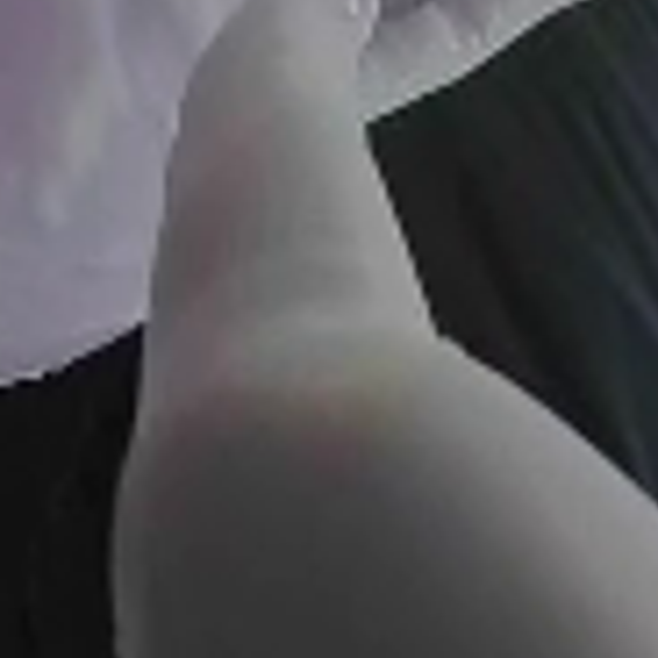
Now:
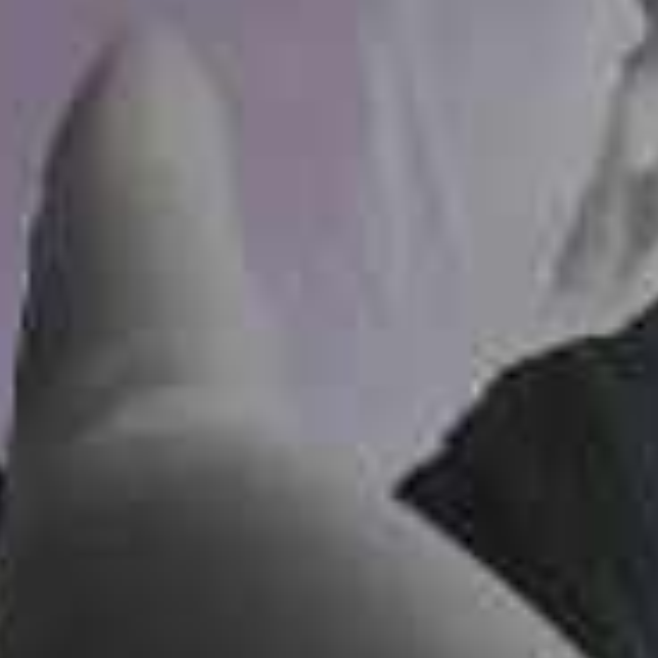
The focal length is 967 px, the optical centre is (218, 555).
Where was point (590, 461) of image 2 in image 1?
[568, 101]
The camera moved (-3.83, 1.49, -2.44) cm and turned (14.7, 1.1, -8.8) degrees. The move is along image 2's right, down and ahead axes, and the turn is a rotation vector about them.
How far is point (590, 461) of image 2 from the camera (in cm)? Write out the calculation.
Match in image 1: (568, 101)
Lens distortion: too large to triangulate
Depth by eye ~ 169.3 cm
